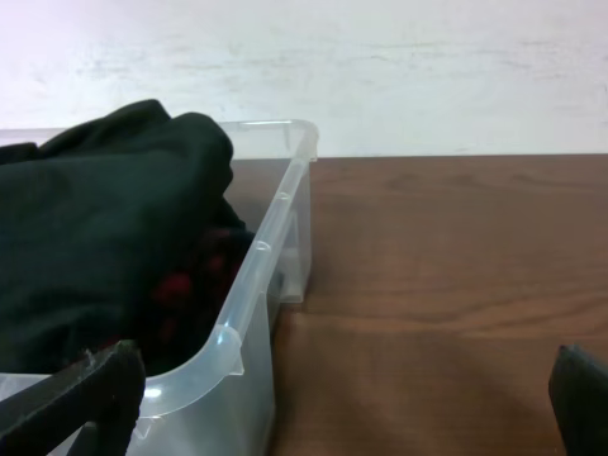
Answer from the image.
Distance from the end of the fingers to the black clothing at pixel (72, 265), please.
roughly 148 mm
